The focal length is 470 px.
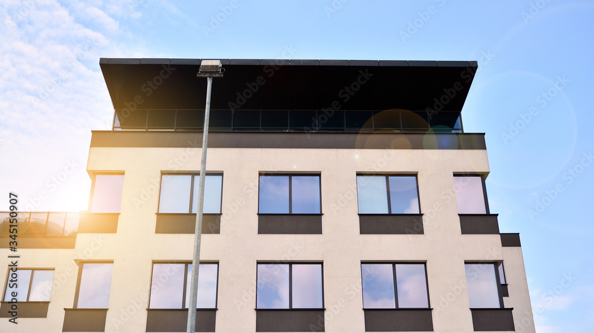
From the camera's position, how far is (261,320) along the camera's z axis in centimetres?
1562

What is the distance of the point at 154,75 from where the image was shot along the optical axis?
1848 cm

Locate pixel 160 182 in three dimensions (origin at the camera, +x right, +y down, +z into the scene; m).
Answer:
(-5.12, 0.60, 17.50)

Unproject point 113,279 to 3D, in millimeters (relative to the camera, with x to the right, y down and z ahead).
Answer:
(-6287, 3859, 15930)

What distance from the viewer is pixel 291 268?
16.4m

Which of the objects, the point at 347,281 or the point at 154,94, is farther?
the point at 154,94

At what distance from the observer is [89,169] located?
17.4 meters

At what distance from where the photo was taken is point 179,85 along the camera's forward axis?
18922 millimetres

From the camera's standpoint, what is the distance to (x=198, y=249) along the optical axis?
12336 mm

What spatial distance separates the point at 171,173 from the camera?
57.7 feet

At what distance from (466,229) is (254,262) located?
7738mm

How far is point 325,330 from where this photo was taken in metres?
15.5

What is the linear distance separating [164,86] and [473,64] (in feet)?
40.6

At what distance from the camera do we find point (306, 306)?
1592cm

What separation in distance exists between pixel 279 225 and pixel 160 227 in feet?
14.0

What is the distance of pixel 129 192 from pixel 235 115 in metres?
5.03

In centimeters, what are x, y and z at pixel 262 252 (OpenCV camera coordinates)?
(-122, 303, 1639)

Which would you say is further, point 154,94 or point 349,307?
point 154,94

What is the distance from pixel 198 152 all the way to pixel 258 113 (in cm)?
289

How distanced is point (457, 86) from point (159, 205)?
12.7 meters
